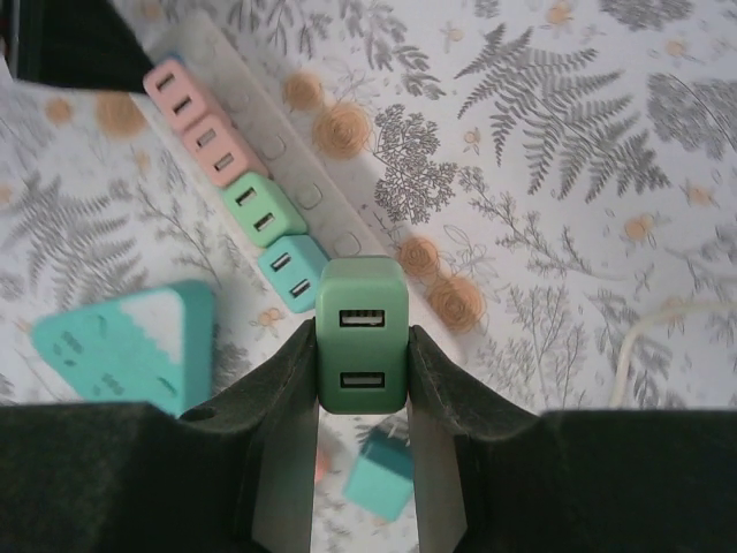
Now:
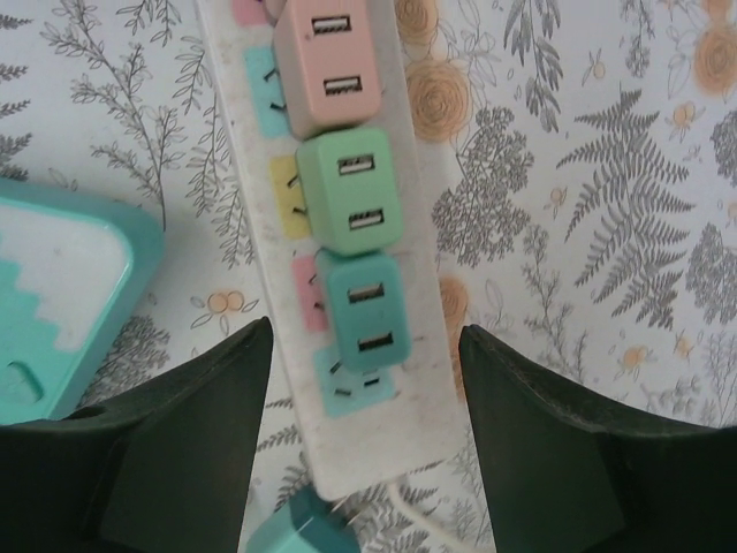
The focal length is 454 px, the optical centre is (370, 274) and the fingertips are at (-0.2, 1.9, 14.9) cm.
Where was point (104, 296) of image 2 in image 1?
[179, 328]
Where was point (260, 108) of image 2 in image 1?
[224, 196]
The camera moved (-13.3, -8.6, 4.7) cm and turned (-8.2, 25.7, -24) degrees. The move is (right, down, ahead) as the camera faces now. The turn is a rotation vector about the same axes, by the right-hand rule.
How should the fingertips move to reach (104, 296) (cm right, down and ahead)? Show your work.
Match in image 1: (179, 328)
Lens distortion: small
With the camera's turn undone = (179, 328) rotated by (8.2, -25.7, 24) degrees = (-132, 102)
Shift in x = -132 − 104 = -236 px
Pixels from centre = -132 − 370 = -502 px
Depth = (focal length × move right − pixels from centre × move ahead) / shift = (454 × (-13.3) − (-502) × 4.7) / (-236) = (-6038.2 − (-2359.4)) / (-236) = -3678.8 / (-236) = 15.6 cm
Right of the camera ≈ -9.3 cm
Down from the camera ≈ 0.8 cm
From the fingertips = (right, down, depth) − fingertips = (-9.3, 0.8, 15.6) − (-0.2, 1.9, 14.9) = (-9.1, -1.1, 0.7) cm
Between the fingers? no
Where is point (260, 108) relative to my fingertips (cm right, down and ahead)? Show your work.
Match in image 1: (224, 196)
Lens distortion: small
With the camera's turn undone = (224, 196) rotated by (8.2, -25.7, 24) degrees = (14, -30)
Shift in x = 14 − 260 = -246 px
Pixels from centre = 14 − 370 = -356 px
Depth = (focal length × move right − pixels from centre × move ahead) / shift = (454 × (-13.3) − (-356) × 4.7) / (-246) = (-6038.2 − (-1673.2)) / (-246) = -4365 / (-246) = 17.7 cm
Right of the camera = (x − centre x) × depth / focal length = (260 − 370) × 17.7 / 454 = -4.3 cm
Down from the camera = (y − centre y) × depth / focal length = (108 − 274) × 17.7 / 454 = -6.5 cm
From the fingertips = (right, down, depth) − fingertips = (-4.3, -6.5, 17.7) − (-0.2, 1.9, 14.9) = (-4.1, -8.4, 2.8) cm
Between the fingers? no
